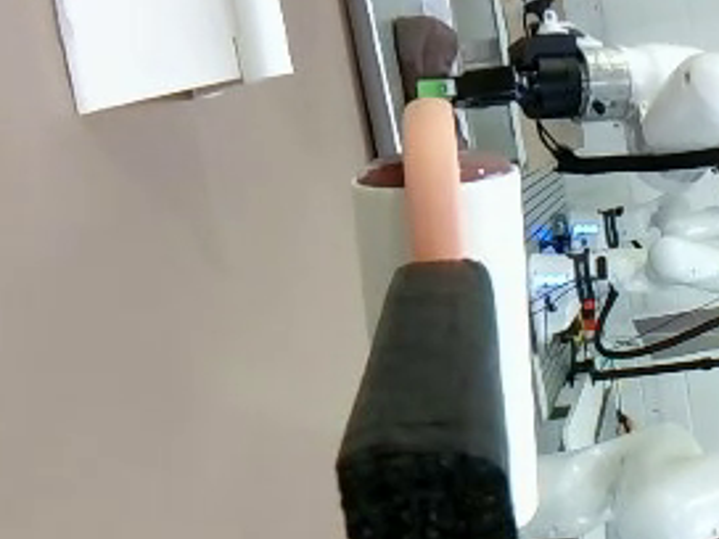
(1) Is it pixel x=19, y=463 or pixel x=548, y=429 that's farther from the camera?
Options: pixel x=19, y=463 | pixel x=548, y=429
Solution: pixel x=548, y=429
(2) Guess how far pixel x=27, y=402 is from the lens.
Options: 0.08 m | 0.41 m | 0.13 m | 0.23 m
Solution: 0.41 m
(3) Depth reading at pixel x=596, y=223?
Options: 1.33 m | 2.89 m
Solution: 2.89 m
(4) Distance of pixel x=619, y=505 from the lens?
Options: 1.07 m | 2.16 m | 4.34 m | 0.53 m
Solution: 1.07 m
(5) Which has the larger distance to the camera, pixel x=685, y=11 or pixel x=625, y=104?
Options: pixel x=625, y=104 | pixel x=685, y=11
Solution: pixel x=685, y=11
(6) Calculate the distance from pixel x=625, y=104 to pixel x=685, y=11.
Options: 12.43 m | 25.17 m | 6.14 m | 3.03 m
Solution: 3.03 m
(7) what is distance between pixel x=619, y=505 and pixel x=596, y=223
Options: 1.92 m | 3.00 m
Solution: 1.92 m
